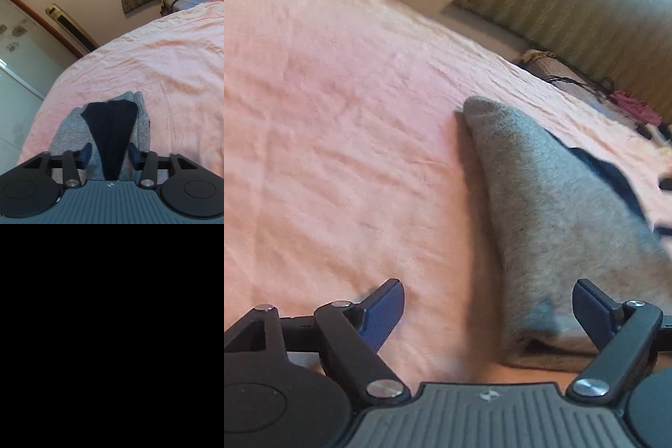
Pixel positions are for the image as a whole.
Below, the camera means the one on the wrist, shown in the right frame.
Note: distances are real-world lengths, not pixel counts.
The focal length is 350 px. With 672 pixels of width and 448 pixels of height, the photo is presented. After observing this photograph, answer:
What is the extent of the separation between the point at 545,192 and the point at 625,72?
1575 millimetres

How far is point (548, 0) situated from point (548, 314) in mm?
1447

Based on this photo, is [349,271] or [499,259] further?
[499,259]

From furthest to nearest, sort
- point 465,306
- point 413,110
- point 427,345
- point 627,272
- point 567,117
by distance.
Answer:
point 567,117
point 413,110
point 627,272
point 465,306
point 427,345

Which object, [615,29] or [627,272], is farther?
[615,29]

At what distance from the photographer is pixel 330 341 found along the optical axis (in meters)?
0.080

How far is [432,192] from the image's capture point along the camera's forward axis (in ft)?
0.763

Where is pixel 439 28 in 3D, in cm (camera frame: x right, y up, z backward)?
(-2.5, 37.6, -60.5)

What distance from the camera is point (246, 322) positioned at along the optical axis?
3.45 inches

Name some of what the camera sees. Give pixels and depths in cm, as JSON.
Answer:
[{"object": "pink bedsheet", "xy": [282, 124], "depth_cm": 20.4}, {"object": "grey knit garment", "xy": [554, 217], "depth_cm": 20.5}]

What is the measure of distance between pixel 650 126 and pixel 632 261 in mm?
1332

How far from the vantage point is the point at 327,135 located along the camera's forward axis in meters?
0.220

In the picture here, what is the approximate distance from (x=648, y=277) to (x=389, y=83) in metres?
0.286

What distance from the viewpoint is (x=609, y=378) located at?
0.062 m

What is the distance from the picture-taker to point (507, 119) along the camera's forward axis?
0.912 ft

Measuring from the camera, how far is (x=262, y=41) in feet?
0.857

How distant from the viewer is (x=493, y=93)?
18.01 inches

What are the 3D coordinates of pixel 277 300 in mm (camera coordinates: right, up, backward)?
(-70, -32, -130)
